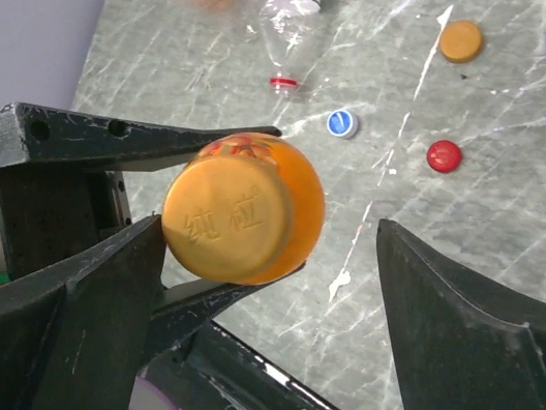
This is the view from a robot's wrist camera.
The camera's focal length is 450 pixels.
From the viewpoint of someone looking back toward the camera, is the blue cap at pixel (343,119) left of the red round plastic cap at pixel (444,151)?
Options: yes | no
no
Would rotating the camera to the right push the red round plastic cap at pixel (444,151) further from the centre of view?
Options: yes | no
no
